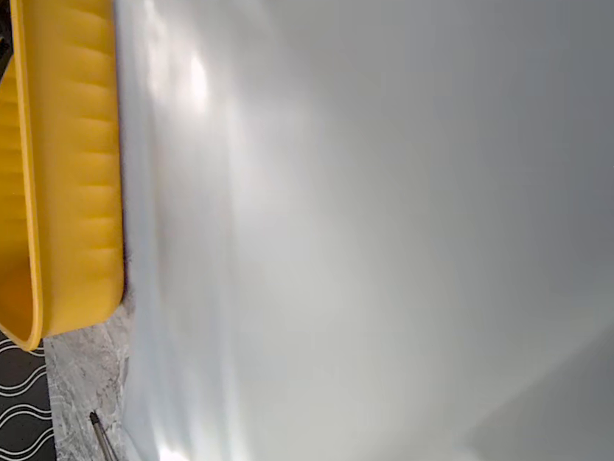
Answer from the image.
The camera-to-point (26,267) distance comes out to 53.7 cm.
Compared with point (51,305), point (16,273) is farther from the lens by 15.1 cm.
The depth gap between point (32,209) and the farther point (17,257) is 18.9 cm.
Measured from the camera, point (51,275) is 37.0 cm away.
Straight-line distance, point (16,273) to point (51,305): 18.4 cm.
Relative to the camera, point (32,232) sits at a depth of 35.8 cm.
